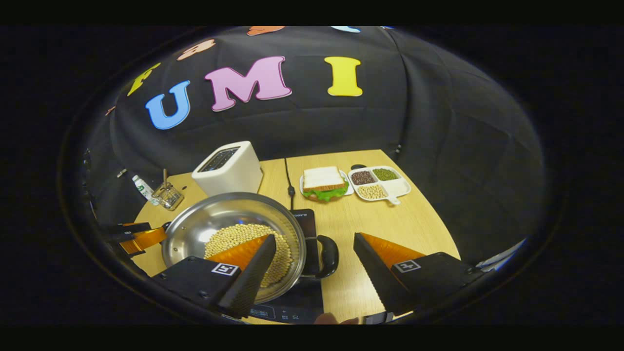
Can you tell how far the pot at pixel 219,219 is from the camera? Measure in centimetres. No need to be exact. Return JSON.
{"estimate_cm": 21}

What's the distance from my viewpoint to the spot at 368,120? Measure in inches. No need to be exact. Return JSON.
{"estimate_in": 23}

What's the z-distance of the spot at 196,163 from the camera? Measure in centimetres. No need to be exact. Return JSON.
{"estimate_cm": 65}

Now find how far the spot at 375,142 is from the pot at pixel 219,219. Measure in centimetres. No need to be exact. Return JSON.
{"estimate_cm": 77}

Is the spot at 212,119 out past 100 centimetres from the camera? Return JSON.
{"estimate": false}

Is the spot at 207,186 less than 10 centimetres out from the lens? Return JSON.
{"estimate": false}

